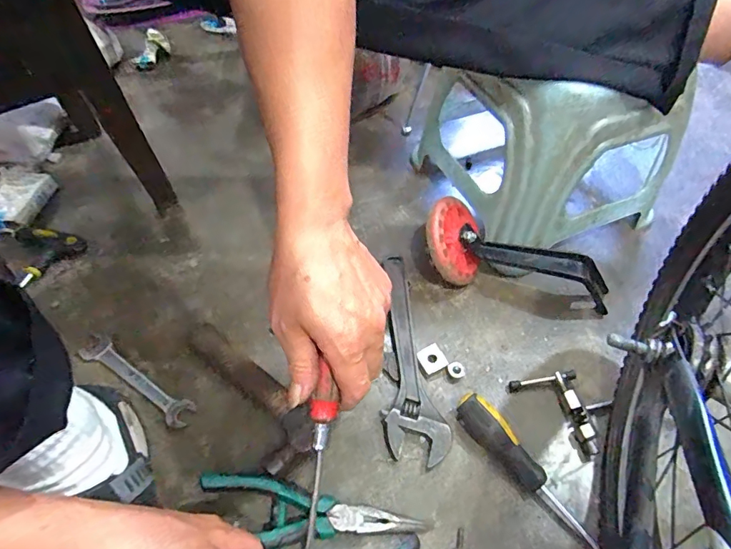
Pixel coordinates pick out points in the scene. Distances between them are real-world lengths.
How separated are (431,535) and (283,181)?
31.5cm

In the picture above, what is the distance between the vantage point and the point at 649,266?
57.2cm

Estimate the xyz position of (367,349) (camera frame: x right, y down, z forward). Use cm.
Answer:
(0.2, 5.5, 32.7)

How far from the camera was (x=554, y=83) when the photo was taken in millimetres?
437

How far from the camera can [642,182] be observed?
2.076 ft

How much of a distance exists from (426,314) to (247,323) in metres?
0.201

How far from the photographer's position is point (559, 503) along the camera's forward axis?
1.266 ft

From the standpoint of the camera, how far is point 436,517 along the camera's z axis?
15.27 inches

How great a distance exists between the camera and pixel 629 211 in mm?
569

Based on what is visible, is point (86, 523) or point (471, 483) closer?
point (86, 523)

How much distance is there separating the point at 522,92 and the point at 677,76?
5.81 inches

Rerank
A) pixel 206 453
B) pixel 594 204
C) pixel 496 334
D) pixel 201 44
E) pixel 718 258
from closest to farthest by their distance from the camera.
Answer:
pixel 718 258 → pixel 206 453 → pixel 496 334 → pixel 594 204 → pixel 201 44

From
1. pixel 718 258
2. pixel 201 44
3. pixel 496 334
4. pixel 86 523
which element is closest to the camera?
pixel 86 523

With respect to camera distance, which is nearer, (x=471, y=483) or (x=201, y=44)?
(x=471, y=483)

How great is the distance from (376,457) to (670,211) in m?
0.567

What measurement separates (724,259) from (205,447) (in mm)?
483

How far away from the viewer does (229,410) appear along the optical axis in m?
0.444

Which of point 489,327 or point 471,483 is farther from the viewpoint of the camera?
point 489,327

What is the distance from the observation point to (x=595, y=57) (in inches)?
16.67

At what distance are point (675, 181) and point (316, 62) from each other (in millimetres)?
671

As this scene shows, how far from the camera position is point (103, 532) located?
0.269m

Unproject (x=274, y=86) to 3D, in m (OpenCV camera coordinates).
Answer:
(-0.059, -0.125, 0.316)

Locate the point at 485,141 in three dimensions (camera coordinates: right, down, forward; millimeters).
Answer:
(233, -255, 864)
